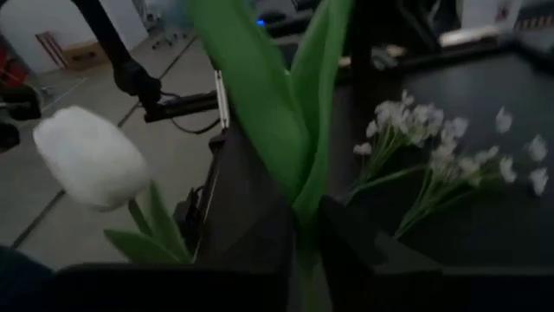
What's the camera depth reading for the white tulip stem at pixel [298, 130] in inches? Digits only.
4.2
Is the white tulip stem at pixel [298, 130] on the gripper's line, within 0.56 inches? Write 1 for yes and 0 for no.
0
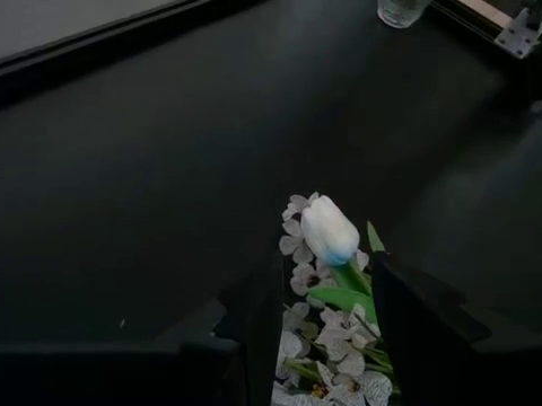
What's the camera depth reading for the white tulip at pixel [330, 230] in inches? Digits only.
9.5
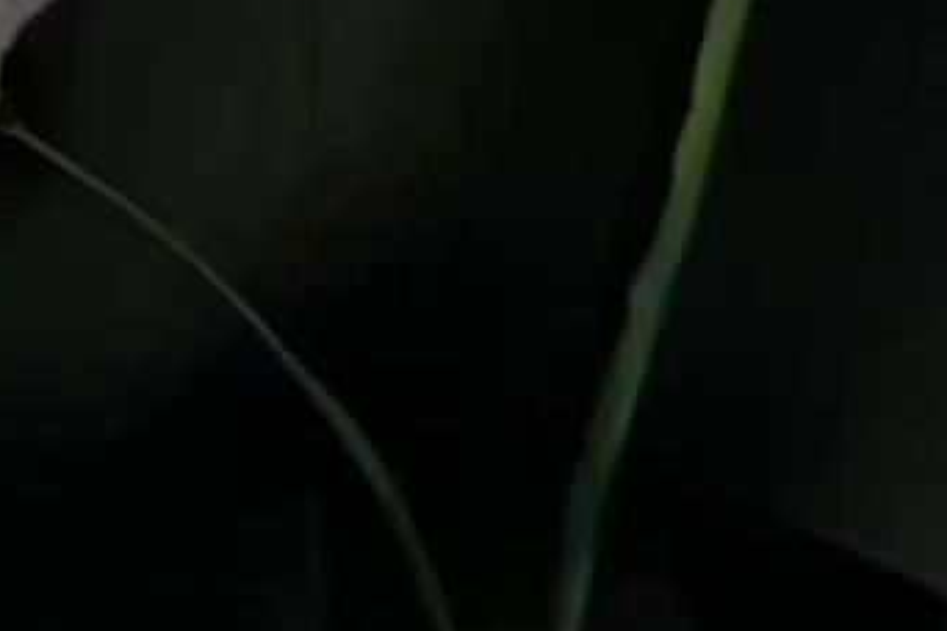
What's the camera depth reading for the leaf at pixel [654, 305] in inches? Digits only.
4.2
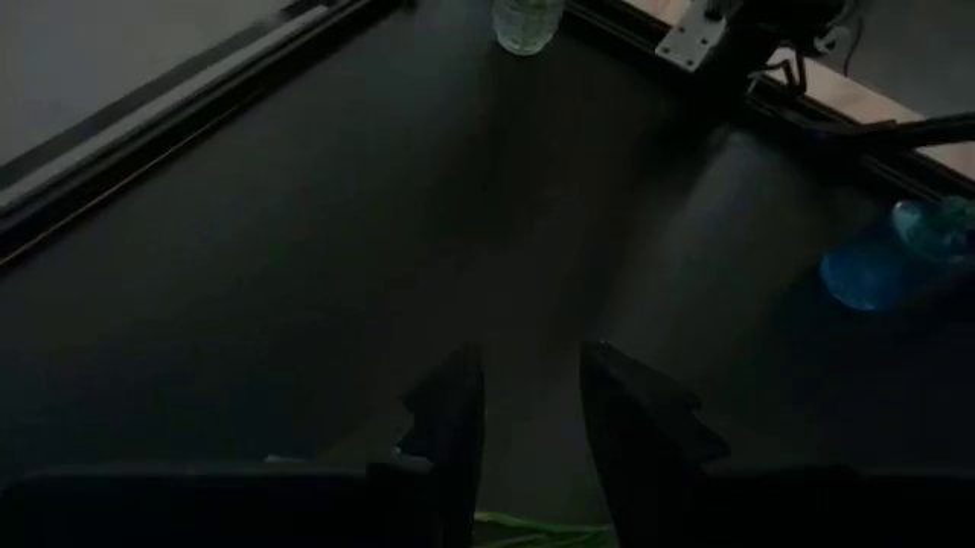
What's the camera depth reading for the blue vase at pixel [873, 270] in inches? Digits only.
16.4
